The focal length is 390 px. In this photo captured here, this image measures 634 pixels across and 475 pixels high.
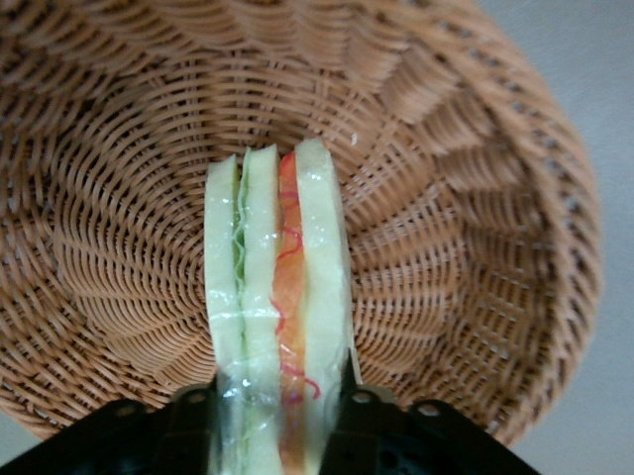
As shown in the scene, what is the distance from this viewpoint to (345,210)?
0.176 meters

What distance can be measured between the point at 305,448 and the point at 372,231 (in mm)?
97

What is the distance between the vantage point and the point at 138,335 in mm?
225

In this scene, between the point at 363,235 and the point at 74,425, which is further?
the point at 363,235

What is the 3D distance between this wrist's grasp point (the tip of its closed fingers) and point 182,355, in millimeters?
99

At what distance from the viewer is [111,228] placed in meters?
0.190

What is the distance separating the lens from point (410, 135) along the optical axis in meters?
0.162

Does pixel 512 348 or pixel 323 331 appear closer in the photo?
pixel 323 331

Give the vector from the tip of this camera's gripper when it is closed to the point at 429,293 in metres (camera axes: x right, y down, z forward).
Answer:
(0.068, -0.026, 0.033)

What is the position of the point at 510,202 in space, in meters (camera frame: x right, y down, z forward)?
(0.071, -0.015, 0.142)

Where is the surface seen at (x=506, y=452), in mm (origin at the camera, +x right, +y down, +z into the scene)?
(45, 51, 92)

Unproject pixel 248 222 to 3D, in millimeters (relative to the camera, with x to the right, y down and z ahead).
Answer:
(-25, -7, 132)

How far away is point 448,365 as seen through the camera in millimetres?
206

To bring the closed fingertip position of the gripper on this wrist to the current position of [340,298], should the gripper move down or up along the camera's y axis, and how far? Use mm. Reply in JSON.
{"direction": "up", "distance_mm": 34}

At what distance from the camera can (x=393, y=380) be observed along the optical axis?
22.8 centimetres

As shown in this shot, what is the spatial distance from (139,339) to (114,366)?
0.026 metres

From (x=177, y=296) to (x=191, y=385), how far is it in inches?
3.62

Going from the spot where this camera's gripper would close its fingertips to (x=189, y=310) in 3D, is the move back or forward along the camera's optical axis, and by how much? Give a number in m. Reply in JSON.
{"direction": "forward", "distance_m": 0.048}

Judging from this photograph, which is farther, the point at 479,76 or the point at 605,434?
the point at 605,434

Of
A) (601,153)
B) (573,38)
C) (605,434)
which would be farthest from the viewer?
(605,434)

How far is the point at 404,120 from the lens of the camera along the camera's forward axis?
15.5cm

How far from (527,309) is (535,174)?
0.213 feet

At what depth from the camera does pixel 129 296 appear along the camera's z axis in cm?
21.0

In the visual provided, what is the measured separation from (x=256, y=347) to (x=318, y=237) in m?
0.041

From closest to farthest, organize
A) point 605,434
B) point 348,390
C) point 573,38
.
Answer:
point 348,390 → point 573,38 → point 605,434

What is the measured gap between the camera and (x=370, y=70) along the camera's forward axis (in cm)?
13.7

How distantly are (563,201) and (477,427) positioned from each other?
0.255 feet
